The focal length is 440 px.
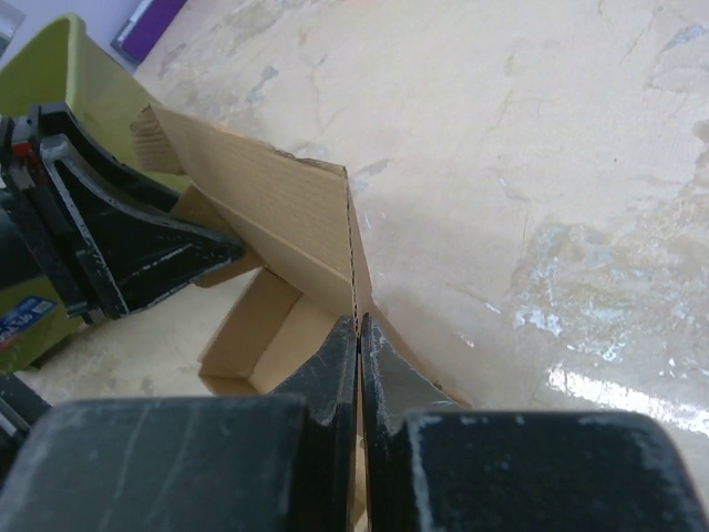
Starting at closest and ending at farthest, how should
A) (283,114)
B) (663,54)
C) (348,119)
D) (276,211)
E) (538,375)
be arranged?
(276,211) → (538,375) → (663,54) → (348,119) → (283,114)

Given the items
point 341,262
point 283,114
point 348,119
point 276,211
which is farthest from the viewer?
point 283,114

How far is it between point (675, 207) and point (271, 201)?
242 millimetres

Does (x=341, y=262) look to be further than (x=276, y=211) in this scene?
No

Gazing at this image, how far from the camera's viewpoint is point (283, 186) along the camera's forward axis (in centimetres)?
17.5

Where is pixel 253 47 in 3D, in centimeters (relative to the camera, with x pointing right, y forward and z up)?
(-14.8, 57.9, 30.2)

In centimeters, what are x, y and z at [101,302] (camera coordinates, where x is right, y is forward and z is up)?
(-14.3, 23.6, -1.6)

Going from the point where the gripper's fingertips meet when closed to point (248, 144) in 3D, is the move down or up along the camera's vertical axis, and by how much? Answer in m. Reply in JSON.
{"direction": "up", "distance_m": 0.071}

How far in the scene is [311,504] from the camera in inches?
1.94

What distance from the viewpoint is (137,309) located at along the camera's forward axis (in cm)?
25.1

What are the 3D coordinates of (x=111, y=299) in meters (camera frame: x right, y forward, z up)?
(-0.138, 0.236, -0.015)

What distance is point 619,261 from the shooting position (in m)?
0.266

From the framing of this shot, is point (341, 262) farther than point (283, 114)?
No

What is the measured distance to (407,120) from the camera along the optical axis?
15.57 inches

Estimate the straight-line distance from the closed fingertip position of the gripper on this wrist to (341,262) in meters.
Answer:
0.033

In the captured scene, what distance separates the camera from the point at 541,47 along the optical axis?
1.170 feet

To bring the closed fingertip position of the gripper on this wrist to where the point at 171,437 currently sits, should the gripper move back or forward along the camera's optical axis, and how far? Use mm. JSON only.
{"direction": "back", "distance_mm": 118}

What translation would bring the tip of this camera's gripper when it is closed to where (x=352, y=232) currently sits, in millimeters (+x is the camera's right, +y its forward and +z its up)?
(-2, 4, 32)

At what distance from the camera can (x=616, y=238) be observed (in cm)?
27.2

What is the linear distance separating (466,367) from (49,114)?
0.280m

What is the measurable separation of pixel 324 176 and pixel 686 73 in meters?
0.293

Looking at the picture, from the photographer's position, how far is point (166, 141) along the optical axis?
0.847ft

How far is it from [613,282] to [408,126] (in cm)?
21.8

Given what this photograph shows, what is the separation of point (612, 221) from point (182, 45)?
2.265 feet

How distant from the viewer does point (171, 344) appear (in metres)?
0.429

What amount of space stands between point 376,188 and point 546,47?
0.181 m

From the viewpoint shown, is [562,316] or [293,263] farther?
[562,316]
